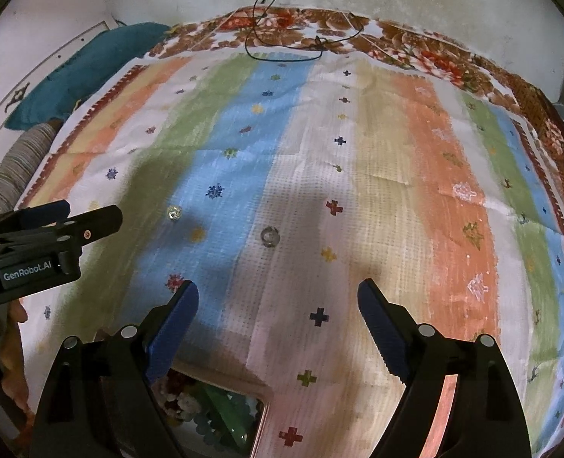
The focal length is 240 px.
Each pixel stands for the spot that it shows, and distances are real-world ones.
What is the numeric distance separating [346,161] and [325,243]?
11.9cm

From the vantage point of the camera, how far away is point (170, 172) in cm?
28.8

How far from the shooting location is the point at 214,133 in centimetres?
32.1

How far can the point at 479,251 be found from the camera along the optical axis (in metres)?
0.21

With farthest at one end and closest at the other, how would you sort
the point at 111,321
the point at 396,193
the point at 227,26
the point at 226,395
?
the point at 227,26, the point at 396,193, the point at 111,321, the point at 226,395

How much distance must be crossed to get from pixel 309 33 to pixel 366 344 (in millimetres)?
772

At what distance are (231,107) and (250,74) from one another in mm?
133

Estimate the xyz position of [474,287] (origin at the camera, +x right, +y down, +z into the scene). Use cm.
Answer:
(21.7, 6.8, 19.3)

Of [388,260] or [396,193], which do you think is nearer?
[388,260]

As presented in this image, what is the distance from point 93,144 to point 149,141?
6.92 inches

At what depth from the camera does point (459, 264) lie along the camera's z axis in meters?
0.21

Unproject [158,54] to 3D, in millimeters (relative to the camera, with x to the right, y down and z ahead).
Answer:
(-430, -604, 558)

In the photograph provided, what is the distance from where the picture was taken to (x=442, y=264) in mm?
209

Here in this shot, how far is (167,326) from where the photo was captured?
0.259 feet

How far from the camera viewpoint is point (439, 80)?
0.42 m

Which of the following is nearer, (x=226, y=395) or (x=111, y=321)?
(x=226, y=395)

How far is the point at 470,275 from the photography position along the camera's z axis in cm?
20.0
